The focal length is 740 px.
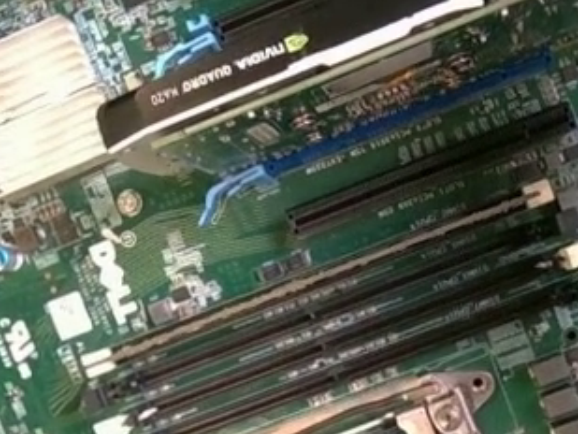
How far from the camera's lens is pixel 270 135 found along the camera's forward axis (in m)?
0.189

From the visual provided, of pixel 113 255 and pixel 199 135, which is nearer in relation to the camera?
pixel 199 135

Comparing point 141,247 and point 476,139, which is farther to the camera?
point 141,247

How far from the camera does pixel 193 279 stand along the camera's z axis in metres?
0.236

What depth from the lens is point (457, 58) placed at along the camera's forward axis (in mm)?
177

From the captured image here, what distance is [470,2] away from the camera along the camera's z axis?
0.523 feet

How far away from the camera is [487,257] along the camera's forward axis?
0.220 metres

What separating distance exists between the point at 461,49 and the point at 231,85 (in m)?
0.054

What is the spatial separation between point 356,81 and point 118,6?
0.106m

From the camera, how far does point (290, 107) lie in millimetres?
170

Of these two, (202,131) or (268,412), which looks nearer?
(202,131)

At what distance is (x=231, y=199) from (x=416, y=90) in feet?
0.230

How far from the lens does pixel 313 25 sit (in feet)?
0.532

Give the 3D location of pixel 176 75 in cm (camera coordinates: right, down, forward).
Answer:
(-2.4, -3.0, 16.6)

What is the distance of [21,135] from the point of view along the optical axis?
234 mm

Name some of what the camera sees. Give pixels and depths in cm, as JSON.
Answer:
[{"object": "black graphics card", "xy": [294, 51], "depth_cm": 16.2}]

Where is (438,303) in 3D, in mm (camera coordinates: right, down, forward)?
(45, 26, 219)

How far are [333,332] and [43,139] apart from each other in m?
0.105
